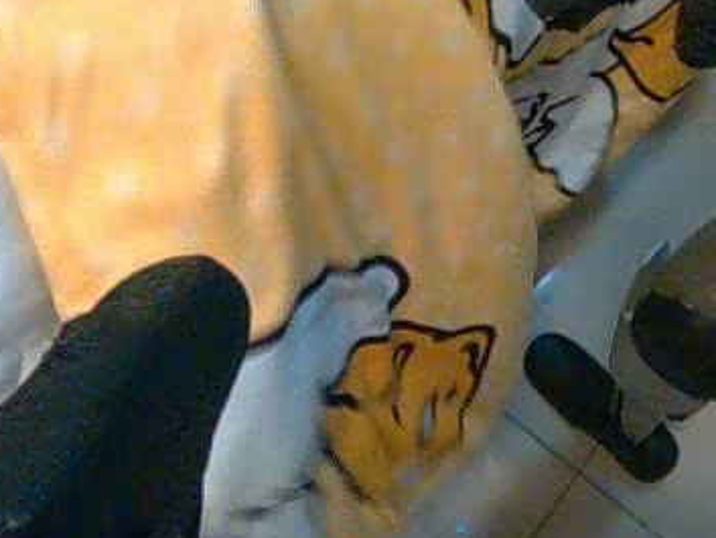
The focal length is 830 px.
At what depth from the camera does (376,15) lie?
326 millimetres

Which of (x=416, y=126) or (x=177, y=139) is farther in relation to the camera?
(x=416, y=126)

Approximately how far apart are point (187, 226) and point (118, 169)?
0.030 metres

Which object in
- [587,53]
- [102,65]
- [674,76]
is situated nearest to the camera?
[102,65]

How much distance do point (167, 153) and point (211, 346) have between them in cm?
21.2

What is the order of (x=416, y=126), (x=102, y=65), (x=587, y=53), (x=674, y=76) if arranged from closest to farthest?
(x=102, y=65), (x=416, y=126), (x=587, y=53), (x=674, y=76)

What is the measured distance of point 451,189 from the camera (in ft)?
1.279

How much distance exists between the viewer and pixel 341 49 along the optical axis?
32.0 cm

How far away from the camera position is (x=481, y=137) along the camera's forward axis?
0.388m

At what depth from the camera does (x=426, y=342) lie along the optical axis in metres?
0.411

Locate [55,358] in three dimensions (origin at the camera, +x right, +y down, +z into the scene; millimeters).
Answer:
(-27, 8, 78)

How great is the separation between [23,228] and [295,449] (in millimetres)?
127

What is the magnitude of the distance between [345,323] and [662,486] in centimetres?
59.1

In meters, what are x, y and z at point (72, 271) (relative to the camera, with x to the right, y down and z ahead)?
(-0.102, 0.001, 0.309)

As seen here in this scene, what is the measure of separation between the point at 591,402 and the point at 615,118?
0.318 meters

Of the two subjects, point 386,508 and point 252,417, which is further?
point 386,508

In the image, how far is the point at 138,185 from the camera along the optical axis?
0.297 meters

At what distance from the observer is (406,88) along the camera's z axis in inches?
13.72

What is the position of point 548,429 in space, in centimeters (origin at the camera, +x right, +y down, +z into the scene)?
(19.3, 16.2, 82.8)

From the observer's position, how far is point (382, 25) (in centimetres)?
32.9

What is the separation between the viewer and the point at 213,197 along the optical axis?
294 millimetres

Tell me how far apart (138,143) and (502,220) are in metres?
0.197

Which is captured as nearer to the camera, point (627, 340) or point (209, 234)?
point (209, 234)
